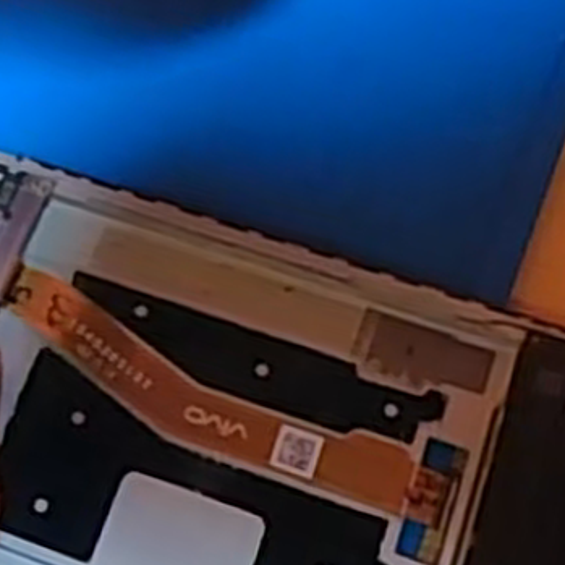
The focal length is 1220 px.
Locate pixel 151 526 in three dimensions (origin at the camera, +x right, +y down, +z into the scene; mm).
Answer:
(-21, 39, 195)

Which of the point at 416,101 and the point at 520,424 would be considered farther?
the point at 416,101

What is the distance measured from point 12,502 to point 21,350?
26 millimetres

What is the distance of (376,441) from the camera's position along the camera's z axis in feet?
0.664

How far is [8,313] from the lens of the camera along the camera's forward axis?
20.8 centimetres

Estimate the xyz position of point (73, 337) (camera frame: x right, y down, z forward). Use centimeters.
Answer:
(-3.5, 0.9, 20.5)

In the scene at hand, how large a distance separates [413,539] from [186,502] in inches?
1.42

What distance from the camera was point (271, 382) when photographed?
20.5 centimetres

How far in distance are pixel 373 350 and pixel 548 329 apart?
2.9cm

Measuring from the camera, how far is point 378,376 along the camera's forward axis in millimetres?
207

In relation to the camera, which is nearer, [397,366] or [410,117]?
[397,366]

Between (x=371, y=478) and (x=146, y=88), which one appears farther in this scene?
(x=146, y=88)

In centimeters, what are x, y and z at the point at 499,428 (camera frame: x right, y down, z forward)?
(3.4, 2.3, 20.0)

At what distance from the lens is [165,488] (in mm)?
198

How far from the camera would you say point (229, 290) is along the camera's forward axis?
0.212 meters

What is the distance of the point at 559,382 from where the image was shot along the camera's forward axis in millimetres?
203

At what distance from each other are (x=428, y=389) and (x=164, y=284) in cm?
4.8

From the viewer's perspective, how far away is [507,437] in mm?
200

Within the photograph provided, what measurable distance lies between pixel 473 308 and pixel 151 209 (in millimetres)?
58

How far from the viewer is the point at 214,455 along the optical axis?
200 mm

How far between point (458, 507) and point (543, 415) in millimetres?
20
